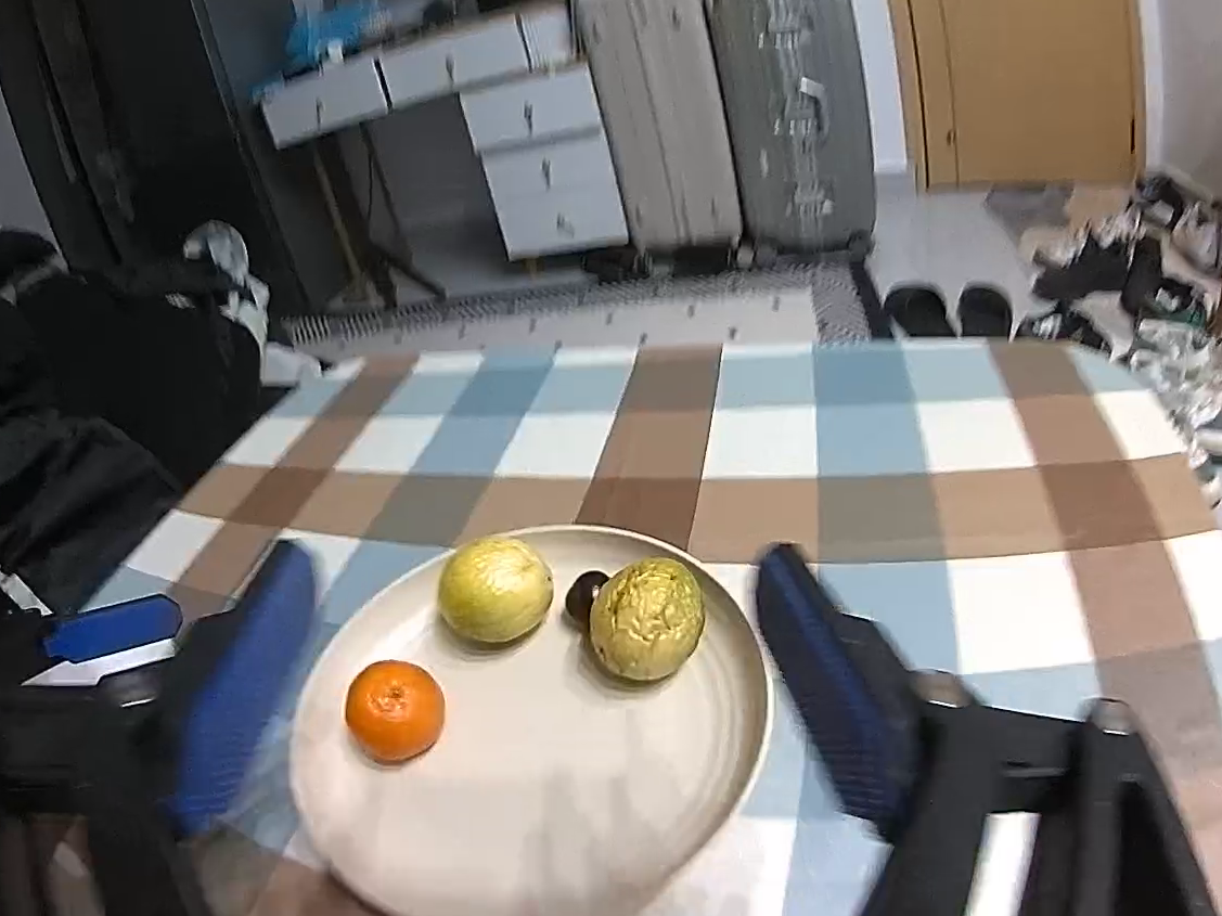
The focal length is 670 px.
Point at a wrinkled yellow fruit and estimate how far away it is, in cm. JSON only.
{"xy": [645, 619], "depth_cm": 23.9}
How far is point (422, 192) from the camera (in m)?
2.210
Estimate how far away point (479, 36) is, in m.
1.507
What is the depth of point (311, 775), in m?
0.229
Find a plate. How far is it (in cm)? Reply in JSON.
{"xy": [567, 790], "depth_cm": 22.3}
